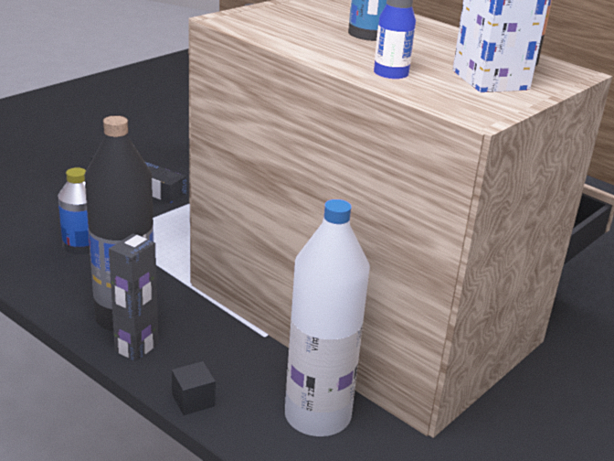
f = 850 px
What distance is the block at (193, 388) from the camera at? approximately 107.7 cm
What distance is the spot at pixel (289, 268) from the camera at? approximately 116.1 cm
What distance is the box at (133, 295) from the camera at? approximately 112.3 cm
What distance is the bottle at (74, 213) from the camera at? approximately 136.0 cm
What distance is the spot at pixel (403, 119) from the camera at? approximately 93.5 cm
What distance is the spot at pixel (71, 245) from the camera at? approximately 139.2 cm
